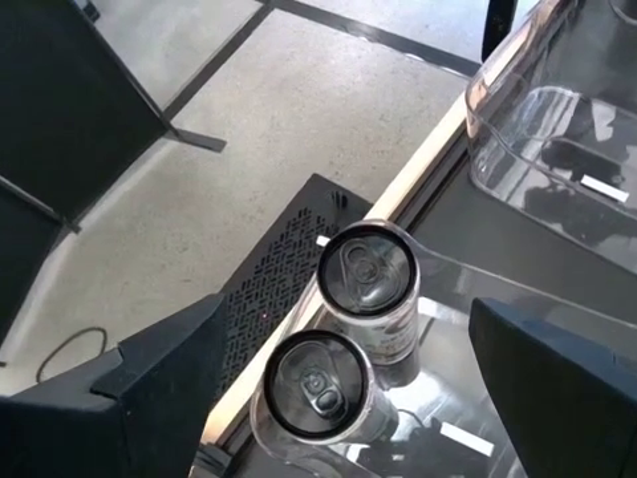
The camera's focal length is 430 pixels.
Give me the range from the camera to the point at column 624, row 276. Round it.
0.36 m
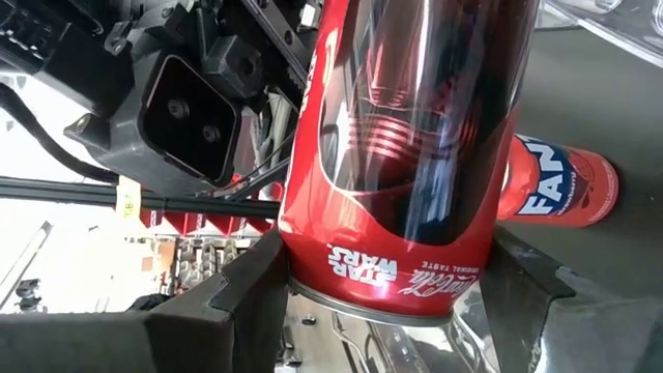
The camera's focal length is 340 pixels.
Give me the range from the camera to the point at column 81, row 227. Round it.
3.36 m
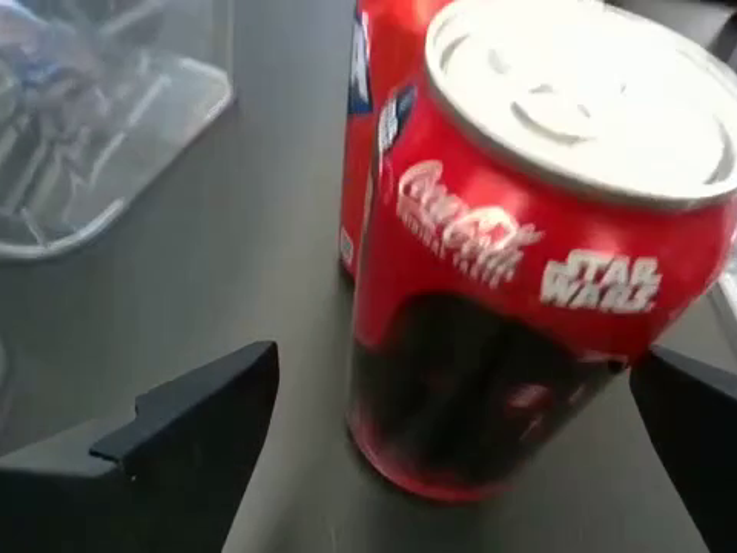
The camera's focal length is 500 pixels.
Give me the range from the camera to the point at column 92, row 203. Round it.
0.21 m
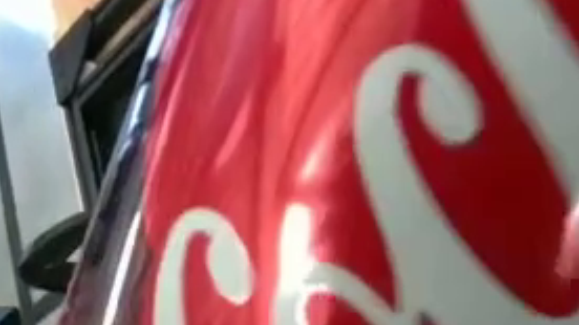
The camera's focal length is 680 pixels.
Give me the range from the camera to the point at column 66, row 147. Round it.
2.14 m
